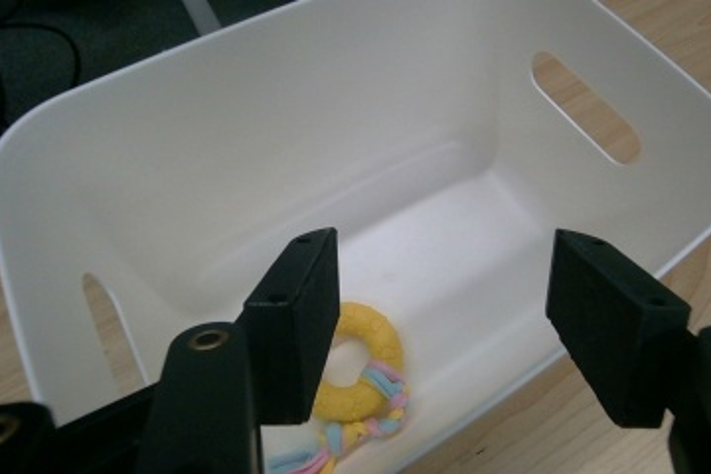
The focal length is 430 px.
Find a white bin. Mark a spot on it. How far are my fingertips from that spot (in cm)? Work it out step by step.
Where the fingertips would meet: at (439, 265), depth ≈ 11.4 cm
White bin: at (354, 115), depth ≈ 26.6 cm
Ahead = object depth − fingertip depth = 26.6 − 11.4 = 15.2 cm
Right of the fingertips ≈ -4.0 cm
Down from the fingertips ≈ -8.3 cm
Distance = √(ahead² + right² + down²) = √(15.2² + (-4.0)² + (-8.3)²) = 17.8 cm
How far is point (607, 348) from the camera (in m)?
0.08
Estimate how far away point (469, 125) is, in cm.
31.7
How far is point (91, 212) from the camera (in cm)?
19.8
